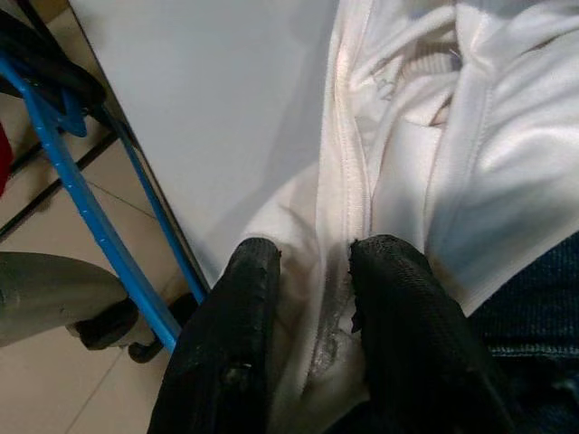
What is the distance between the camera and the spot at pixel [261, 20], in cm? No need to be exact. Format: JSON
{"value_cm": 19}

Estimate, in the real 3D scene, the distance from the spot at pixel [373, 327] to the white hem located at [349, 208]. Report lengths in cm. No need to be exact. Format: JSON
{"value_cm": 4}

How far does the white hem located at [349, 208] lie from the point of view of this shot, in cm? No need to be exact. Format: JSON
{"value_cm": 11}

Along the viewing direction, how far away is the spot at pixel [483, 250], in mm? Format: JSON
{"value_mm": 90}

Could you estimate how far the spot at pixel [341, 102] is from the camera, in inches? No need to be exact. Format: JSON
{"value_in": 5}

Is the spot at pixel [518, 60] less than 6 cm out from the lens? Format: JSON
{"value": false}

